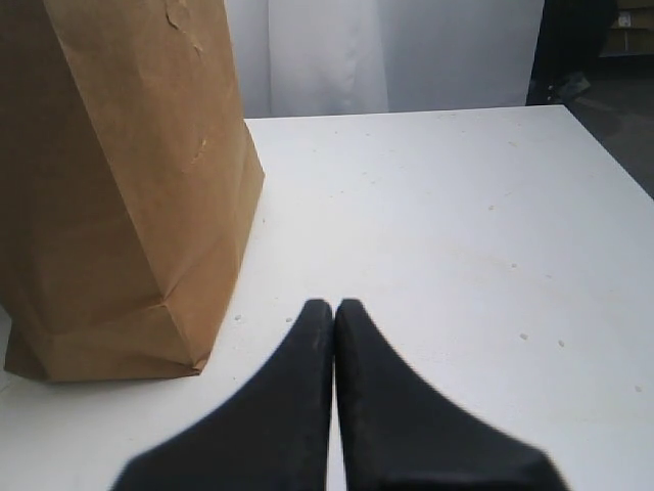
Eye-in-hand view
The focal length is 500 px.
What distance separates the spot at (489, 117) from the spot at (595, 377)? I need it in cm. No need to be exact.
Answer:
40 cm
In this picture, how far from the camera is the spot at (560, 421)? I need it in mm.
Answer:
290 mm
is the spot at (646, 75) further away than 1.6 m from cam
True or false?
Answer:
true
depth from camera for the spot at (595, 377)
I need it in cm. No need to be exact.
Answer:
31 cm
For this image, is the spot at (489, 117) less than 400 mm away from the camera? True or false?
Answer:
false
